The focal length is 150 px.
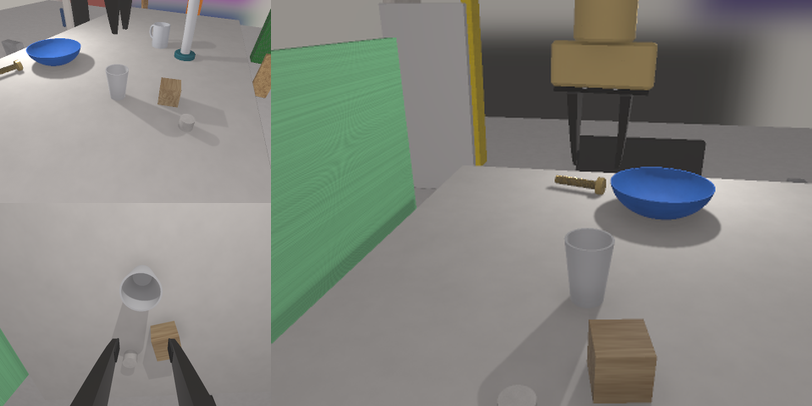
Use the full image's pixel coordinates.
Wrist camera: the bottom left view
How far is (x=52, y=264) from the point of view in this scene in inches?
11.97

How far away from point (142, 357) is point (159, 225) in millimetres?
324

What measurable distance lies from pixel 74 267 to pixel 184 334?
29.5 cm

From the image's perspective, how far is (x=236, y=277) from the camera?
288mm

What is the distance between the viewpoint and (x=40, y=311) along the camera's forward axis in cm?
35.6

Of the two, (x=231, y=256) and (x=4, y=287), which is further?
(x=4, y=287)

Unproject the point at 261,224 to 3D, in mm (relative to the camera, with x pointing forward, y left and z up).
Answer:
(244, -224, 142)

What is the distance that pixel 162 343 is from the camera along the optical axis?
0.301 metres

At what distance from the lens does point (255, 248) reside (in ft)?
0.856

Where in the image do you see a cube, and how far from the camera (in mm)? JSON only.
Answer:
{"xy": [161, 338], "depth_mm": 299}

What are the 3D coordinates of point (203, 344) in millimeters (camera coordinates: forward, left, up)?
(370, -180, -105)

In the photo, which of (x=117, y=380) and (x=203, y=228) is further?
(x=117, y=380)

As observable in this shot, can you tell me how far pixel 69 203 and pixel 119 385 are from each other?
474mm

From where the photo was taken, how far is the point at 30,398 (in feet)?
5.968

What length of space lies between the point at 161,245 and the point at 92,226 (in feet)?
0.428

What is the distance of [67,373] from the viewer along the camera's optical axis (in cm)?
44.9

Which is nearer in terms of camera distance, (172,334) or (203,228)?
(203,228)

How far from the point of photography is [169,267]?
0.947 feet
